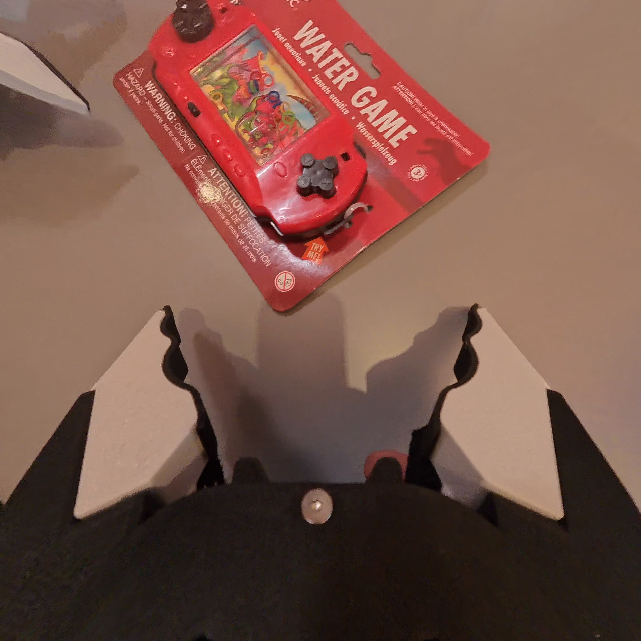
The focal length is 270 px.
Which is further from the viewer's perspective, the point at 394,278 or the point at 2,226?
the point at 2,226

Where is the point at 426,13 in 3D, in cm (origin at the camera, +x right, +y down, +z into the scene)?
(6.5, -18.7, 16.4)

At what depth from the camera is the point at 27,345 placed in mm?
168

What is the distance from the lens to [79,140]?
0.18 m

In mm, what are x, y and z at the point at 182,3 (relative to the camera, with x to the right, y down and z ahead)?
(-74, -170, 144)

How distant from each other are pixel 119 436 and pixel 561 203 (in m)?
0.21

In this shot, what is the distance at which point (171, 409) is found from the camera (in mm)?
71

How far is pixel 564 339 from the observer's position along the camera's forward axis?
0.14 metres

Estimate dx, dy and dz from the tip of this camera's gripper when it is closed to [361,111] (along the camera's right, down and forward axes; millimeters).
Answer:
(24, -109, 7)

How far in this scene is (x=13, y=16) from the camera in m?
0.20

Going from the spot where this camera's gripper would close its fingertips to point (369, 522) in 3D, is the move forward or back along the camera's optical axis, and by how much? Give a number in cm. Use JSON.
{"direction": "back", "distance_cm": 10.5}

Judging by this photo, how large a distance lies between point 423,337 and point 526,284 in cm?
6.0

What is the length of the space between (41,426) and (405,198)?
0.820 feet

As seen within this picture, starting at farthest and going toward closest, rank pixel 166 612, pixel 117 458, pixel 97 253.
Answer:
pixel 97 253 → pixel 117 458 → pixel 166 612

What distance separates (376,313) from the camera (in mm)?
148

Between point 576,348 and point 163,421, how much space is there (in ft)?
0.60

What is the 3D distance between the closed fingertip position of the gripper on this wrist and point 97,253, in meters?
0.15

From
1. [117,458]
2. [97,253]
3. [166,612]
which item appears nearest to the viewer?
[166,612]

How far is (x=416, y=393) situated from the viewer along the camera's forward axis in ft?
0.46

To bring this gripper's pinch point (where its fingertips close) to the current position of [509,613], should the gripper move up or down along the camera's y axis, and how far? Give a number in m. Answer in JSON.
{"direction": "down", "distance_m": 0.057}

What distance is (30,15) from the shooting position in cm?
19.7

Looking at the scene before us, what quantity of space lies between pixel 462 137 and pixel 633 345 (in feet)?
0.45

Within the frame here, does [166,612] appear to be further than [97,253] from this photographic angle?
No

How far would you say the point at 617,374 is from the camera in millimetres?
132

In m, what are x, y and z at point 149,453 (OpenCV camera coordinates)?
(-0.039, 0.030, 0.062)

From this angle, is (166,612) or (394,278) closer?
(166,612)
